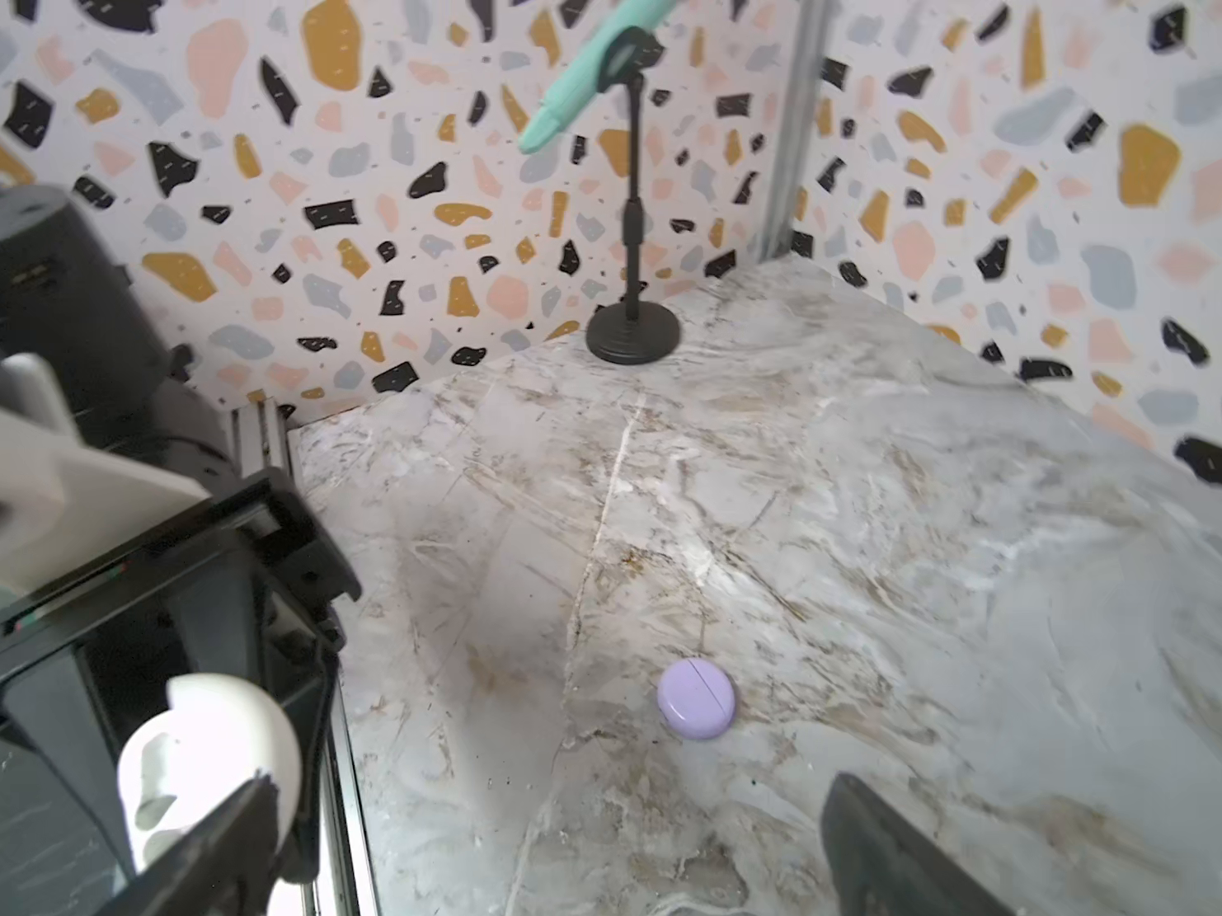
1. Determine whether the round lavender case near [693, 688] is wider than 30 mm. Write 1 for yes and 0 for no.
1
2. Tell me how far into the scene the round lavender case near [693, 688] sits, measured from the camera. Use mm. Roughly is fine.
366
